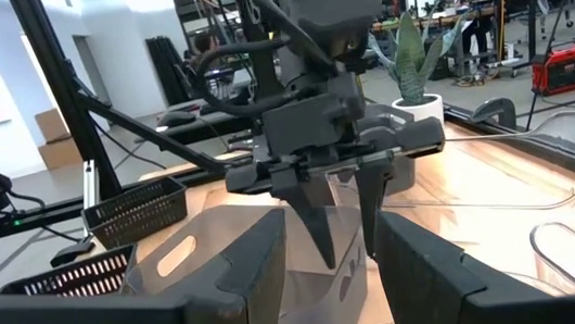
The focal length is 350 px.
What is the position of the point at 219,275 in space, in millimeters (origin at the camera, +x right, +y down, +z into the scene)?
(-12, 21, 65)

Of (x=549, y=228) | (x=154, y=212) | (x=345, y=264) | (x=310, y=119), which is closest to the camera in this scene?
(x=310, y=119)

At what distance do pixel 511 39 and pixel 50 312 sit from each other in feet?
15.757

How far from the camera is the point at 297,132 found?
24.6cm

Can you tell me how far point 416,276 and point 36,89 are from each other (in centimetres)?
516.7

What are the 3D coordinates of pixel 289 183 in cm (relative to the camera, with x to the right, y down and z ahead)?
(0.2, 1.7, 28.4)

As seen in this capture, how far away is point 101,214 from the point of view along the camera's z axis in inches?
23.98

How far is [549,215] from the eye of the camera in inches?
15.62

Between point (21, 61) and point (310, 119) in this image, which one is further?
point (21, 61)

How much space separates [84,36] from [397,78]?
4759 millimetres

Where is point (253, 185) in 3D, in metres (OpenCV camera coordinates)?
(-0.030, 0.021, 0.313)

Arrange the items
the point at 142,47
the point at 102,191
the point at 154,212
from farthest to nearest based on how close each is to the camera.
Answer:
1. the point at 142,47
2. the point at 102,191
3. the point at 154,212

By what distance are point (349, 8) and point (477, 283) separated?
20.6 cm

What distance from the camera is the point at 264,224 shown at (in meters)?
0.093

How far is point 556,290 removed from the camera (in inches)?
11.65

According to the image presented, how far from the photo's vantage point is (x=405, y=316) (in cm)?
8.2

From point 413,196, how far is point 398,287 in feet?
1.489

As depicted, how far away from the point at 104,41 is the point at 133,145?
4271 millimetres

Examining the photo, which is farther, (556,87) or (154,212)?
(556,87)

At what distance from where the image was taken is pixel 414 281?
0.251ft

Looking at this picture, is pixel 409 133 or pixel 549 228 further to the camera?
pixel 549 228

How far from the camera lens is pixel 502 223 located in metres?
0.403

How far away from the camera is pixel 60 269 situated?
42.9cm
